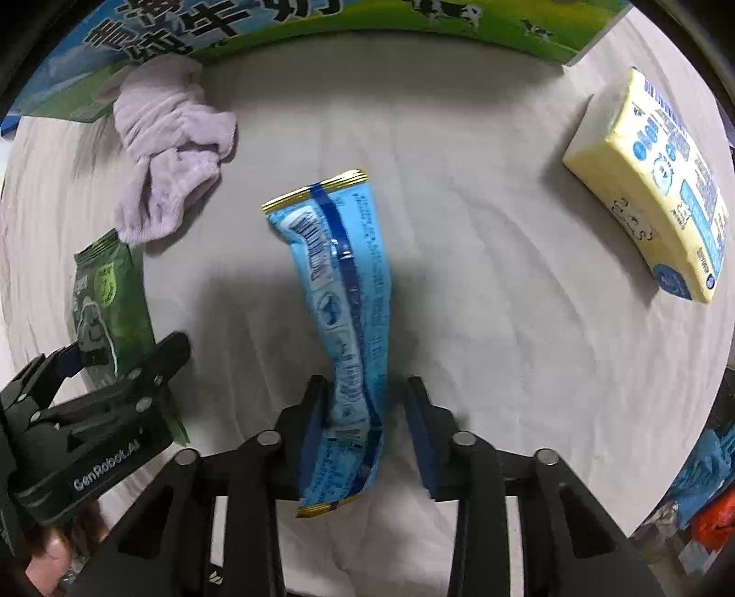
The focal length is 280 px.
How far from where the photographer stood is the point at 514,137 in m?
0.11

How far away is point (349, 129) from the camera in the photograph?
115mm

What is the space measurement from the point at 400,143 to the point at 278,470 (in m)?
0.14

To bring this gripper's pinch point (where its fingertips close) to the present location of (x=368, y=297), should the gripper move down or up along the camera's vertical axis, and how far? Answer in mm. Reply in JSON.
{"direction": "up", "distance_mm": 41}

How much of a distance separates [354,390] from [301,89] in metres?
0.15

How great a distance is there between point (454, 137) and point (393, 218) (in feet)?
0.17

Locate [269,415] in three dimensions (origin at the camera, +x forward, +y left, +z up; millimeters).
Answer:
(134, 53, -56)

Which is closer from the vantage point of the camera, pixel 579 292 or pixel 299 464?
pixel 299 464

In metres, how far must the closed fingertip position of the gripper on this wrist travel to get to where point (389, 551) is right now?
0.12

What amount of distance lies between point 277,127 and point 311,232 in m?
0.07

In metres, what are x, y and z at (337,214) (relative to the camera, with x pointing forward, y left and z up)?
(0.112, 0.014, 0.039)

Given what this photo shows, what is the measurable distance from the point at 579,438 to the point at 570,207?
129mm

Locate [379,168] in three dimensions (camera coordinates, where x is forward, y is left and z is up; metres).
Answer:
(0.116, -0.004, 0.063)

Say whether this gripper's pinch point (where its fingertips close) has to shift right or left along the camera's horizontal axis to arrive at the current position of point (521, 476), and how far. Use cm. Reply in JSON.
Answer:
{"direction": "right", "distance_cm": 4.2}

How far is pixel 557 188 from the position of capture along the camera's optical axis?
109 mm

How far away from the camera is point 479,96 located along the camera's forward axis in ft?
0.35

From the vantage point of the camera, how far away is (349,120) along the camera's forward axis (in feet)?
0.38

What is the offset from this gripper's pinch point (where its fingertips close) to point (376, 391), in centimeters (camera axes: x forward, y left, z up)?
(-1.1, -0.1, 0.1)

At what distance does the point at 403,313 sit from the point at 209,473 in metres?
0.10

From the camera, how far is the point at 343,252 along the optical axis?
0.367ft

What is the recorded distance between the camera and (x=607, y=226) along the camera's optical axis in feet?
0.35

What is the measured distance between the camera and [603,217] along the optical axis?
0.11m

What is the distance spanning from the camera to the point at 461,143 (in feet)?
0.37

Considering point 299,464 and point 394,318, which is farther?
point 394,318

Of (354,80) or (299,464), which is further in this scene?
(354,80)
